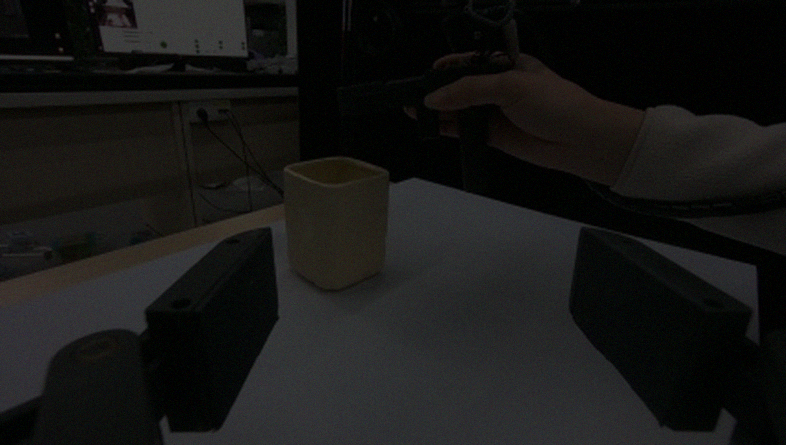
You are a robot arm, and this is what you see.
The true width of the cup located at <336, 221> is ten centimetres.
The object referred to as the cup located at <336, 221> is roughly fourteen centimetres long.
